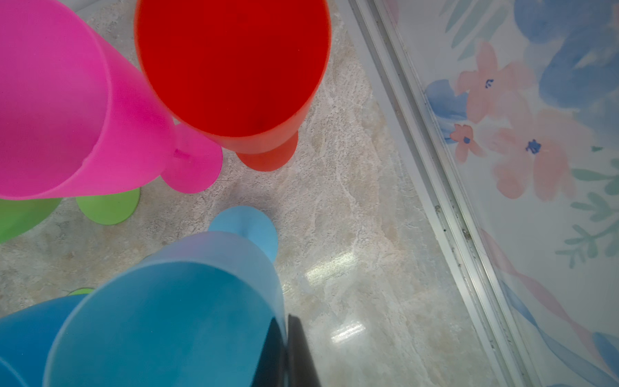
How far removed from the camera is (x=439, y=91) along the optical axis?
0.990 ft

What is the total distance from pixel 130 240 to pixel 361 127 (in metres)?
0.29

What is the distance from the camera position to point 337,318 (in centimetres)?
26.7

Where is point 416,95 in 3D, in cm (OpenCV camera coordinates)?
(13.9, -12.2, 32.5)

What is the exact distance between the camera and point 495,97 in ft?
0.80

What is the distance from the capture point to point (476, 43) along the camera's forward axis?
238 mm

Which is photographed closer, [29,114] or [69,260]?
[29,114]

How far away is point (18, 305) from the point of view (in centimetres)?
22.9

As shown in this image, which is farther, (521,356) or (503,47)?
(521,356)

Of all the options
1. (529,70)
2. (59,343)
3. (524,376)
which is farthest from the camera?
(524,376)

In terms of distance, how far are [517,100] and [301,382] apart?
0.28 meters

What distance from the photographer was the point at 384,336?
0.27m

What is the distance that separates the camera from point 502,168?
10.51 inches

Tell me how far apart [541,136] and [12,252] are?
551 mm

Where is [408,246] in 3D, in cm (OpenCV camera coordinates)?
(11.0, 5.7, 27.5)

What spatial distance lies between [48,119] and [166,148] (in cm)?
6.6

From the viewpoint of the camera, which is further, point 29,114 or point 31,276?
point 31,276

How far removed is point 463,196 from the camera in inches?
12.94

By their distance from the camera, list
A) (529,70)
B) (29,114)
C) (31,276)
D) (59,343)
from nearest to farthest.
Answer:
(59,343), (29,114), (529,70), (31,276)

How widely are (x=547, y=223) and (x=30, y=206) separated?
42.3 centimetres

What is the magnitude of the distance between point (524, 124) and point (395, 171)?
11.0cm

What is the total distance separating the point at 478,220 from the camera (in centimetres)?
32.8

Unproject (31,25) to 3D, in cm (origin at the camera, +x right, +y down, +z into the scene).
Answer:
(-13.0, -7.4, 9.6)
